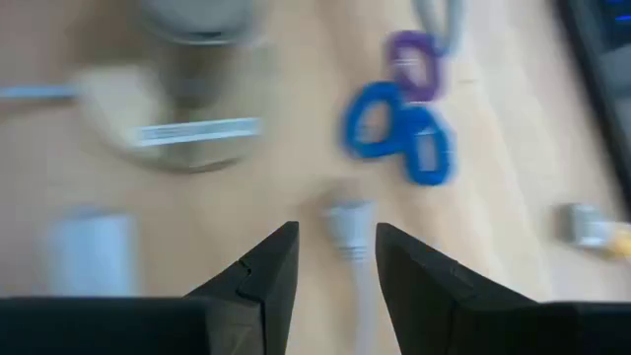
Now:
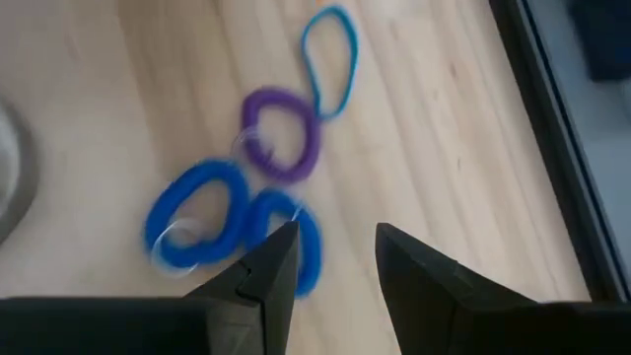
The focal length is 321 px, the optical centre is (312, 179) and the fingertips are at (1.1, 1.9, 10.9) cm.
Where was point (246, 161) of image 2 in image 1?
[397, 86]
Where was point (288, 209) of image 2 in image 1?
[428, 122]
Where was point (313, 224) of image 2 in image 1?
[443, 133]
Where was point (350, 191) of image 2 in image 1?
[462, 114]
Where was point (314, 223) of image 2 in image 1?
[444, 132]
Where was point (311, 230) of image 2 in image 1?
[443, 137]
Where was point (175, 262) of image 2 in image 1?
[363, 152]
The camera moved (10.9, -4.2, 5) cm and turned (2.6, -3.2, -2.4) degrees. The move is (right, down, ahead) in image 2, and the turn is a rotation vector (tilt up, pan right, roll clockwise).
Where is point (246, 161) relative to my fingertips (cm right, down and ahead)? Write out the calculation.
In image 1: (397, 86)
Lens distortion: small
Without the rotation = (397, 86) rotated by (-2.6, 3.2, 2.4) degrees = (419, 104)
Disparity in x = 419 − 246 = 173 px
Pixels from centre = 419 − 312 = 107 px
Depth = (focal length × move right − pixels from centre × move ahead) ÷ disparity = (321 × 10.9 − 107 × 5) ÷ 173 = (3498.9 − 535) ÷ 173 = 2963.9 ÷ 173 = 17.1 cm
Right of the camera = (x − centre x) × depth ÷ focal length = (246 − 312) × 17.1 ÷ 321 = -3.5 cm
Down from the camera = (y − centre y) × depth ÷ focal length = (161 − 179) × 17.1 ÷ 321 = -1.0 cm
Offset = (right, down, depth) − fingertips = (-3.5, -1.0, 17.1) − (1.1, 1.9, 10.9) = (-4.6, -2.9, 6.2) cm
Would the fingertips close on that exact spot? no
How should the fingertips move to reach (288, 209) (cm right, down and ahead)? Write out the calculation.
In image 1: (428, 122)
Lens distortion: small
Without the rotation = (428, 122) rotated by (-2.6, 3.2, 2.4) degrees = (450, 141)
Disparity in x = 450 − 288 = 162 px
Pixels from centre = 450 − 312 = 138 px
Depth = (focal length × move right − pixels from centre × move ahead) ÷ disparity = (321 × 10.9 − 138 × 5) ÷ 162 = (3498.9 − 690) ÷ 162 = 2808.9 ÷ 162 = 17.3 cm
Right of the camera = (x − centre x) × depth ÷ focal length = (288 − 312) × 17.3 ÷ 321 = -1.3 cm
Down from the camera = (y − centre y) × depth ÷ focal length = (209 − 179) × 17.3 ÷ 321 = 1.6 cm
Offset = (right, down, depth) − fingertips = (-1.3, 1.6, 17.3) − (1.1, 1.9, 10.9) = (-2.4, -0.3, 6.4) cm
Would the fingertips close on that exact spot? no
